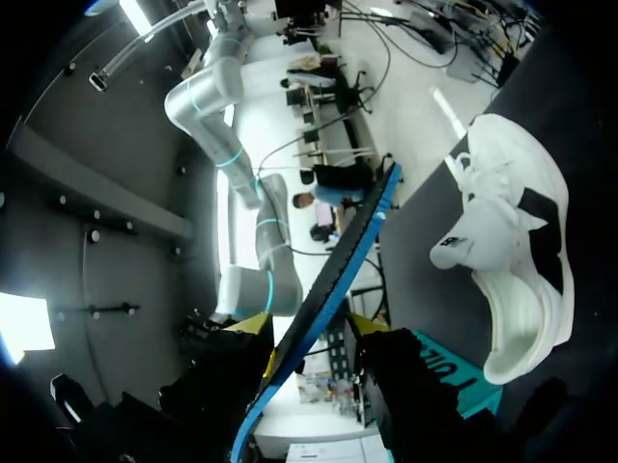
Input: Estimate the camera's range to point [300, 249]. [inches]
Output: I'd estimate 128 in.
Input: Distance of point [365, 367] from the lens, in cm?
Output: About 7 cm.
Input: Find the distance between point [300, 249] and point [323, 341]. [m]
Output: Close to 1.48 m.
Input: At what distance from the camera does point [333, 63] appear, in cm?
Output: 296 cm.
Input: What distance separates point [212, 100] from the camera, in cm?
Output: The depth is 33 cm.
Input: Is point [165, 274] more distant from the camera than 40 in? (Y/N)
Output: Y.
